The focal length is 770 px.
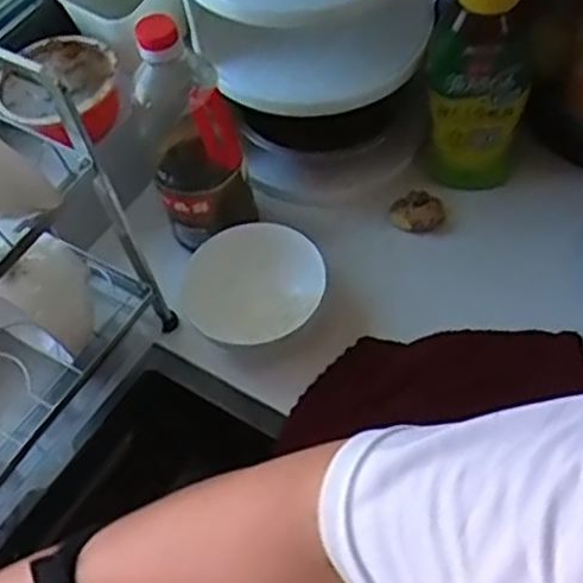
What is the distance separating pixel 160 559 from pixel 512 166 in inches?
21.58

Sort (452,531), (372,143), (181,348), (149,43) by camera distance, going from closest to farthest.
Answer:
(452,531) → (149,43) → (181,348) → (372,143)

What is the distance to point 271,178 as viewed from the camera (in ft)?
2.547

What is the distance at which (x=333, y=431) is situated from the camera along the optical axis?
2.189 ft

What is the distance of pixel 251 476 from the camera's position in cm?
35.7

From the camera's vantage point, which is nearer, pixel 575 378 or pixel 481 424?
pixel 481 424

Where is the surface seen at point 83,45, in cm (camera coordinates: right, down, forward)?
(-20.0, -23.7, 75.0)

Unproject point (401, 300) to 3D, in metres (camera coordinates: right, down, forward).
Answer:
(0.116, 0.010, 0.799)

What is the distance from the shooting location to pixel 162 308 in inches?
28.48

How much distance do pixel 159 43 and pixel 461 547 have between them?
45.6 cm

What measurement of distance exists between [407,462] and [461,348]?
397mm

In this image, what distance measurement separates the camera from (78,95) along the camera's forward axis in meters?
0.750

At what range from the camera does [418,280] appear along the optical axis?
0.781 metres

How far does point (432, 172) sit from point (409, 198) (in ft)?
0.161

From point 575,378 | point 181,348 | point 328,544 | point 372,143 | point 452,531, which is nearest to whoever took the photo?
point 452,531

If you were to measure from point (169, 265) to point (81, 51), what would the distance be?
0.221 metres

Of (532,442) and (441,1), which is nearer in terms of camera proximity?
(532,442)

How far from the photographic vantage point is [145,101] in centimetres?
63.2

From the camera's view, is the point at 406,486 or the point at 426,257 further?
the point at 426,257

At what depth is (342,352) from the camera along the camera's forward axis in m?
0.709

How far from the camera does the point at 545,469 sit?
264 mm

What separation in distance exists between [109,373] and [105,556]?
367 millimetres

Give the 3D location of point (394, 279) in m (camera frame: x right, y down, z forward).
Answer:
(0.107, -0.012, 0.789)
